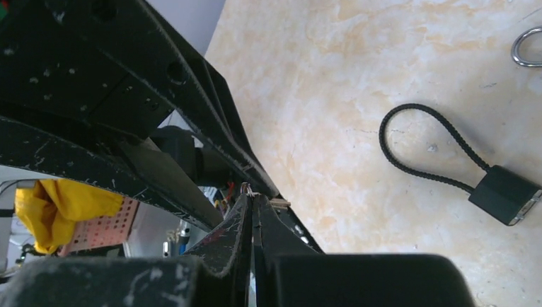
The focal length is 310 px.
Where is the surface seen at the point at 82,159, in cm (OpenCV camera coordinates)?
(-7.6, 0.2, 12.0)

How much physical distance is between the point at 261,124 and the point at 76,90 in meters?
0.365

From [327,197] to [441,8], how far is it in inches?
8.69

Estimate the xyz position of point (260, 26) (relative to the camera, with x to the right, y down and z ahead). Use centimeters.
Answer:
(-1.7, -21.1, 50.9)

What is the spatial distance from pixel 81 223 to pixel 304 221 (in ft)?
2.177

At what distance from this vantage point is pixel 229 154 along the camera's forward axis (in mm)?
140

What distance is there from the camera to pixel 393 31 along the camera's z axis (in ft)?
1.048

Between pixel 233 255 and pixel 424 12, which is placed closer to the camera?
pixel 233 255

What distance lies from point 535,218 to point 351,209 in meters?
0.154

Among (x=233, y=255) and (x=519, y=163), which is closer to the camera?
(x=233, y=255)

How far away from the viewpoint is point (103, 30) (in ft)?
0.312

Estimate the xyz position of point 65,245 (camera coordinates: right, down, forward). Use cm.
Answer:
(-54.5, 24.5, 78.6)

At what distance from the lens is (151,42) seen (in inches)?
4.16

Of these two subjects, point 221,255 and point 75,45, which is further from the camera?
point 75,45

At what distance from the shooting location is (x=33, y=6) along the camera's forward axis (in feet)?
0.290

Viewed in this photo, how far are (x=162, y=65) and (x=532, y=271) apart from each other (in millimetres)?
272

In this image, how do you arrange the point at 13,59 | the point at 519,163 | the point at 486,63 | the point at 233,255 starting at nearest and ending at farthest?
1. the point at 233,255
2. the point at 13,59
3. the point at 519,163
4. the point at 486,63

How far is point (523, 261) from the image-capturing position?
0.721 ft

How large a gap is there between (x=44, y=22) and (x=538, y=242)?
0.303m

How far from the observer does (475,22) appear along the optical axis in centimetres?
26.2

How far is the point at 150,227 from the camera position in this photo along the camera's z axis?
30.56 inches

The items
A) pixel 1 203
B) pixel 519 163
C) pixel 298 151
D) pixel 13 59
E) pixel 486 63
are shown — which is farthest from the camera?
pixel 1 203

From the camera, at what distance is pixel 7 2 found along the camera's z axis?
3.57 inches
